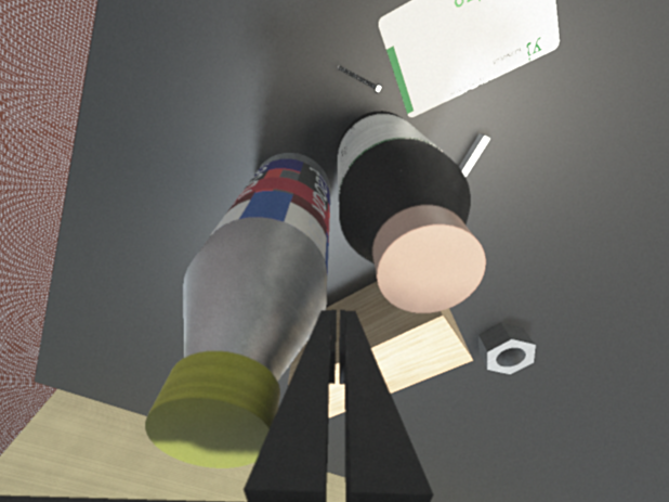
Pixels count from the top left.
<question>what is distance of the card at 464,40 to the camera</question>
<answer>17.3 centimeters</answer>
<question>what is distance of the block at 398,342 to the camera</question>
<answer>20.3 centimeters</answer>
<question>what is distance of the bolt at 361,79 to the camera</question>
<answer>18.1 centimeters</answer>
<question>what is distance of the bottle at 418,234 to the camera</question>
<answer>8.3 centimeters</answer>
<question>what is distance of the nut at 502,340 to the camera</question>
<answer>26.6 centimeters</answer>
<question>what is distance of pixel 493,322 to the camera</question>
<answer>28.0 centimeters</answer>
